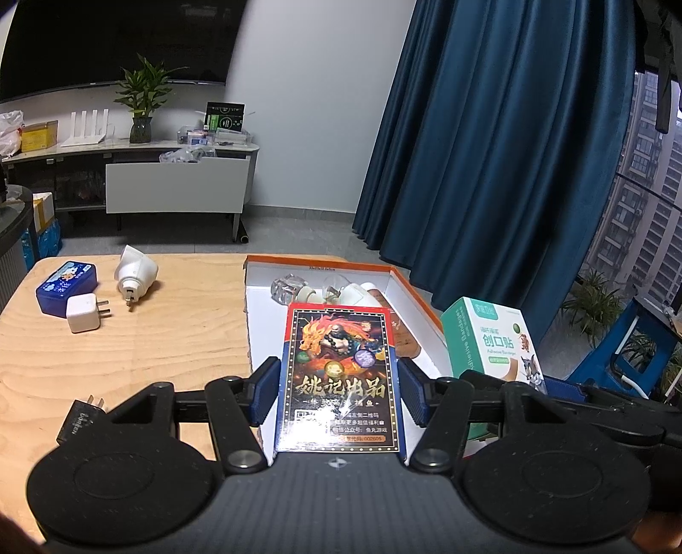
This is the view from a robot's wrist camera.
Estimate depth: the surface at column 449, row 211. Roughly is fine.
Approximately 1.29 meters.

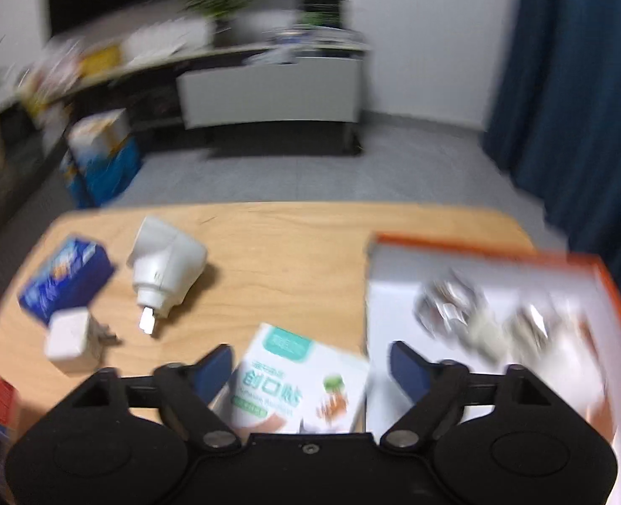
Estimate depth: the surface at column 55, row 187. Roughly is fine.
Approximately 0.46 meters.

